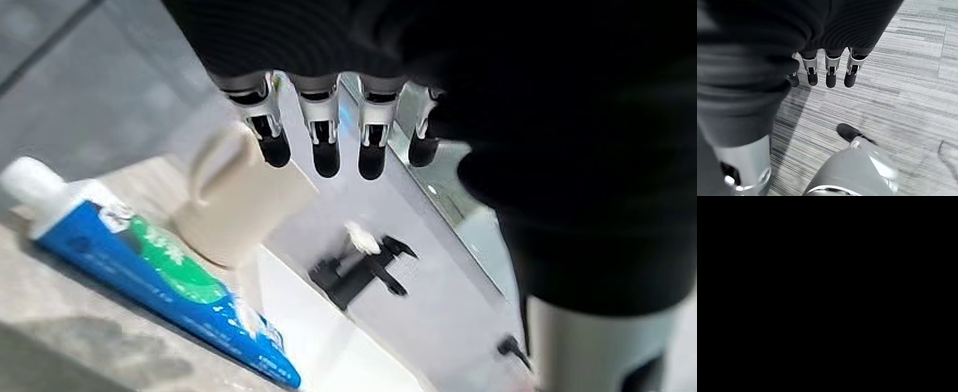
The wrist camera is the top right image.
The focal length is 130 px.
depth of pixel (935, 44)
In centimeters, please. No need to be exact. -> 58 centimeters or so.
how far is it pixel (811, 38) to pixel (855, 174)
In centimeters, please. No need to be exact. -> Just about 16 centimeters.
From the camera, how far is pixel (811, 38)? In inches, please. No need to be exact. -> It's about 3 inches away.
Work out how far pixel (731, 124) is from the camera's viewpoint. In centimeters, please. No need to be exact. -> It's about 6 centimeters away.
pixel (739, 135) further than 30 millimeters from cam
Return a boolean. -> True
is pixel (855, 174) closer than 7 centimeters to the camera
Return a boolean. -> False
